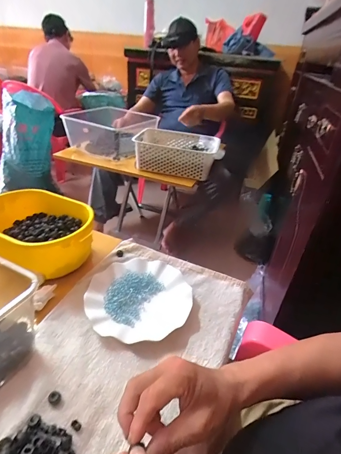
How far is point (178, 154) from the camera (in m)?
1.000
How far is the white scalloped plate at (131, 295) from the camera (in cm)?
49.2
